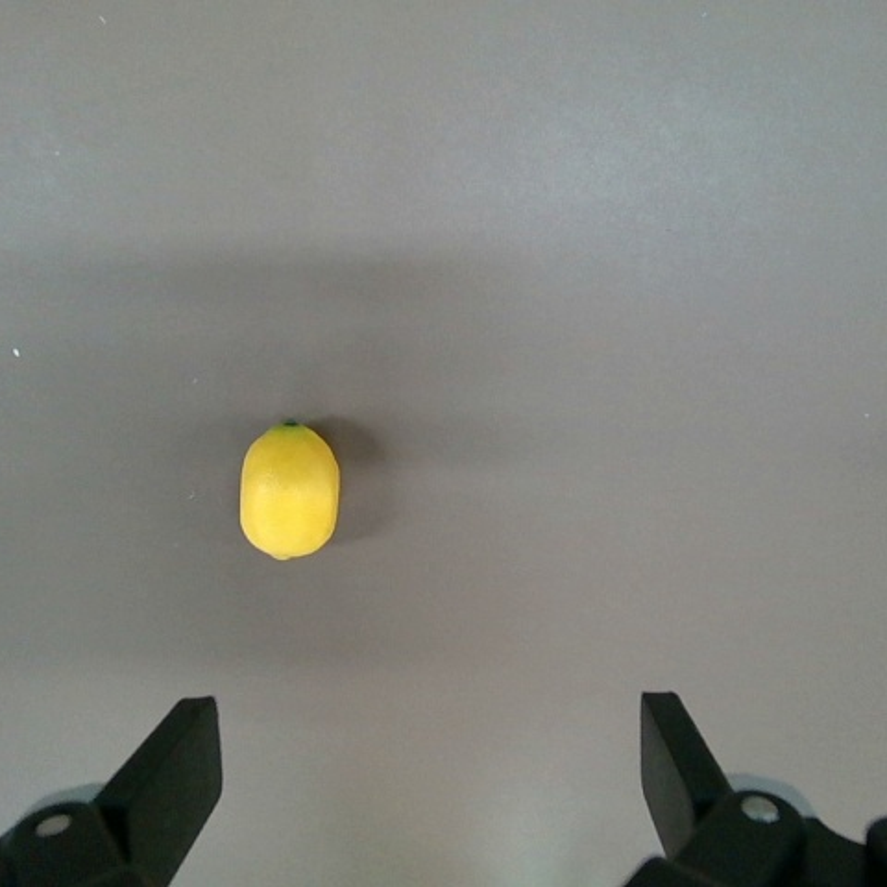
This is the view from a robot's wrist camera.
How big is the gap between the gripper tips and the lemon located at column 291, row 481 in inches? Round it. Say it as you would aloud.
Answer:
Eleven inches.
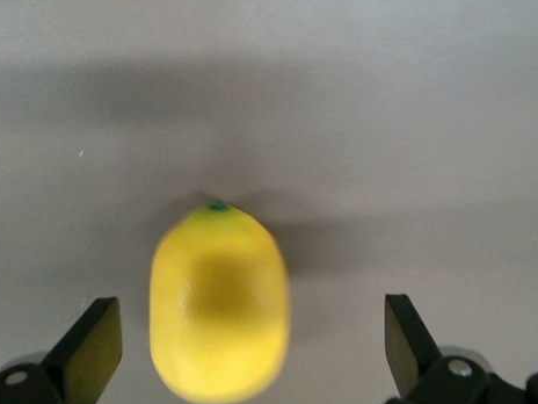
How big is the gap between the gripper tips and the lemon located at column 218, row 274 in inches? Round it. Say it as you would aloud.
Answer:
One inch.
